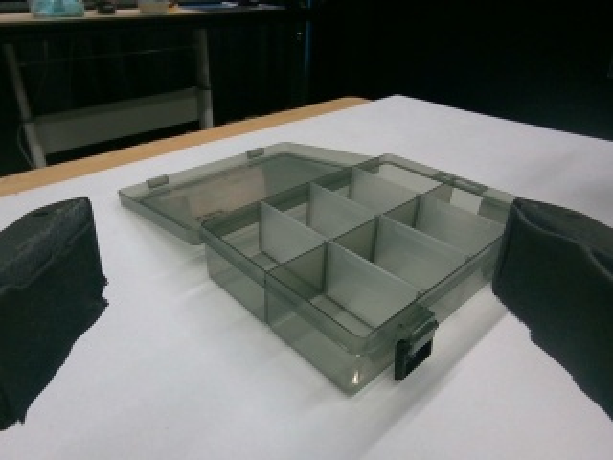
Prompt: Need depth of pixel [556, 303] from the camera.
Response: Its depth is about 79 millimetres.

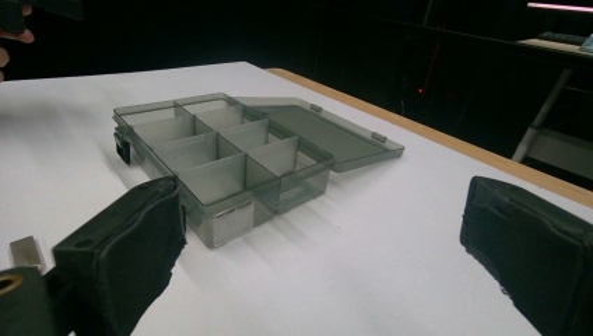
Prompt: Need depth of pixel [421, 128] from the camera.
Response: Its depth is about 516 millimetres.

